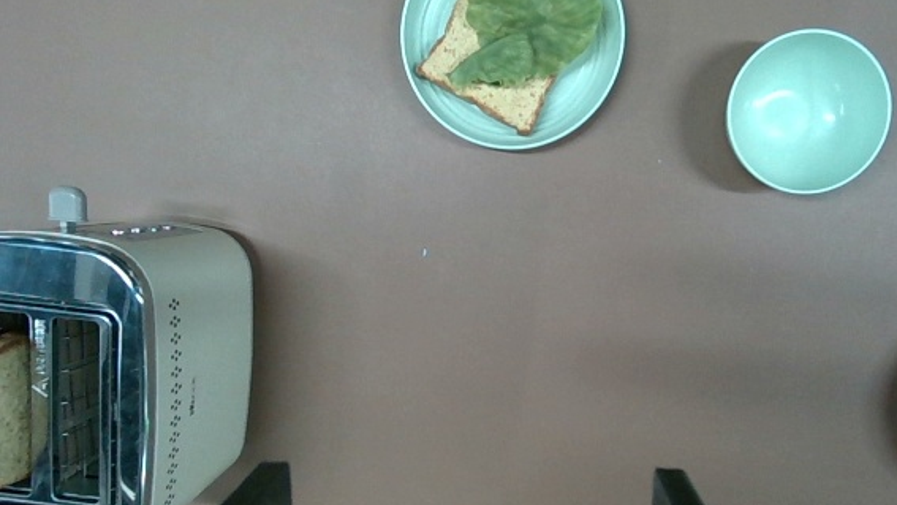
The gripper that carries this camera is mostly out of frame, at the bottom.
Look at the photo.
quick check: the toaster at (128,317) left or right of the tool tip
Left
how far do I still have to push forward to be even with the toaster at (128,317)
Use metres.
Roughly 0.266 metres
